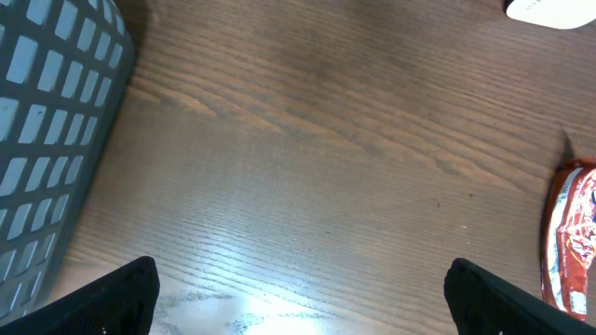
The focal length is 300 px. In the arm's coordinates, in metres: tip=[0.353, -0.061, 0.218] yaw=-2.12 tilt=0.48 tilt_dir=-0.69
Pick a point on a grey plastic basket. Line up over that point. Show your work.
Grey plastic basket: pixel (67, 50)
Going straight down, the gripper lands at: (283, 203)
Error right in the image ~ -0.150 m
Error up in the image ~ 0.113 m
Image right, in the arm's axes = (cos(yaw), sin(yaw)) = (cos(-2.12), sin(-2.12)) = (-0.522, -0.853)
Image up, in the arm's axes = (-sin(yaw), cos(yaw)) = (0.853, -0.522)
Move = error right * image right + error up * image up = -0.150 * (-0.522, -0.853) + 0.113 * (0.853, -0.522) = (0.175, 0.069) m
New position = tip + move = (0.353, -0.061) + (0.175, 0.069) = (0.528, 0.008) m
Distance to move = sqrt(0.175**2 + 0.069**2) = 0.188 m
Already lined up (within 0.02 m)? 0.188 >= 0.02, so no
